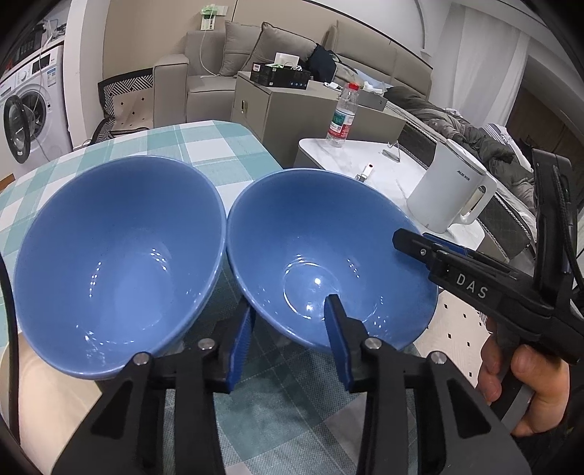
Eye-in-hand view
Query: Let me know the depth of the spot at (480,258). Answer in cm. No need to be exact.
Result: roughly 15 centimetres
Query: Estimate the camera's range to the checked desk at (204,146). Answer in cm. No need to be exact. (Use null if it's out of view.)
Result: roughly 35 centimetres
